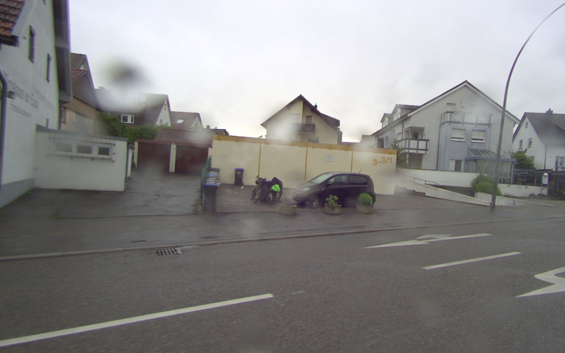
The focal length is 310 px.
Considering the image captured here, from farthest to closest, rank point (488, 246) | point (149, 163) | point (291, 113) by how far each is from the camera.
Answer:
point (291, 113) > point (149, 163) > point (488, 246)

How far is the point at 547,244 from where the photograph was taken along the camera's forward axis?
24.0 feet

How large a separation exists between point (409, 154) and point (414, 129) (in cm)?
269

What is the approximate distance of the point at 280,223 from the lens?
370 inches

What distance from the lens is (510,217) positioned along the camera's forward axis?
12590 millimetres

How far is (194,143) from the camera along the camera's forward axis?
83.1ft

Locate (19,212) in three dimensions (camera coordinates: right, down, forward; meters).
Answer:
(-7.01, 0.92, 8.46)

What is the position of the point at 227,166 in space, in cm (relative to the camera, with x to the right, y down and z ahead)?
(-347, -64, 1964)

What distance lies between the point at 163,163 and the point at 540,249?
24187 mm

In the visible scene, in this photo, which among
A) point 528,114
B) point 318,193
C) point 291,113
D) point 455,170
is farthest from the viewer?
point 528,114

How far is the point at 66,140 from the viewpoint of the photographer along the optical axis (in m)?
12.7

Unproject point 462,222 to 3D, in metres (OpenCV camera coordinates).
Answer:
(6.44, 1.57, 10.91)

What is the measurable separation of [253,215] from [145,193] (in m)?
5.83

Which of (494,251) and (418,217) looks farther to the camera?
(418,217)

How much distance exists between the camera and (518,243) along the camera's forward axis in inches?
290

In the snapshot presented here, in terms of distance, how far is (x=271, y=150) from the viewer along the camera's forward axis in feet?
65.1

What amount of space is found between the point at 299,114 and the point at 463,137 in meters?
19.1

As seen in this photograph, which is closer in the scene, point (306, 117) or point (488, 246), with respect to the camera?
point (488, 246)

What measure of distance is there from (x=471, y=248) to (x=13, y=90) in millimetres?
13239

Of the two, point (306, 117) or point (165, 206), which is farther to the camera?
point (306, 117)

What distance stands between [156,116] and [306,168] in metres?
28.4

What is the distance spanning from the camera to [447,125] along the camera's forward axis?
29657mm

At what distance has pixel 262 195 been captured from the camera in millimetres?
13442
